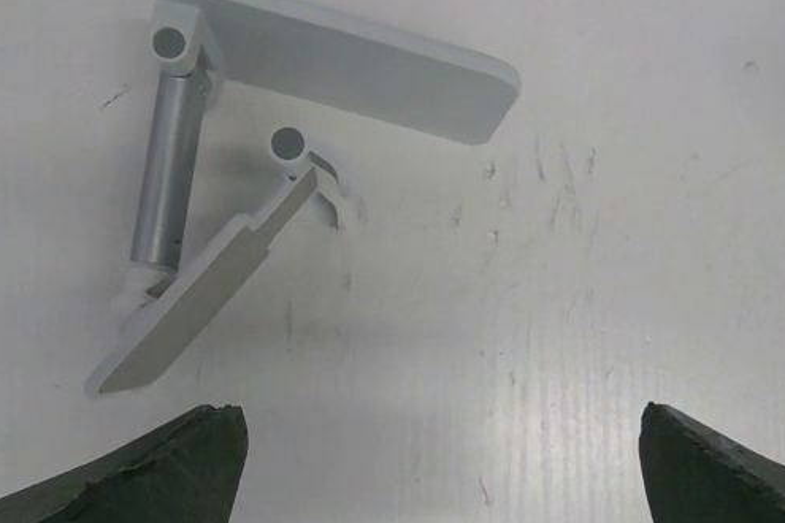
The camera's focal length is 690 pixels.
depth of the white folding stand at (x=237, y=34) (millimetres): 212
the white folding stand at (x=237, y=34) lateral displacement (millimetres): left 64
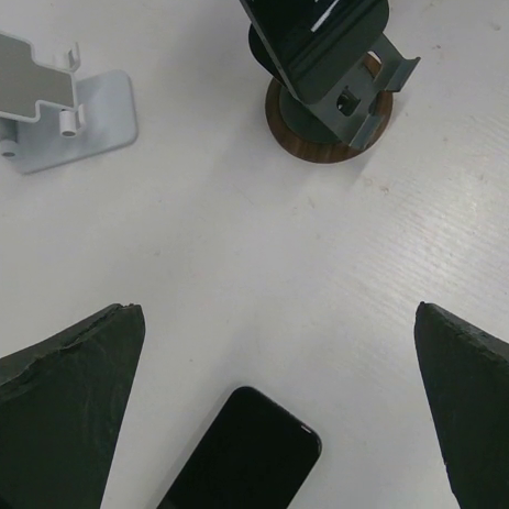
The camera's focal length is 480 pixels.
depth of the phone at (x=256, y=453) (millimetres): 315
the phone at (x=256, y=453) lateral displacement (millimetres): left 15
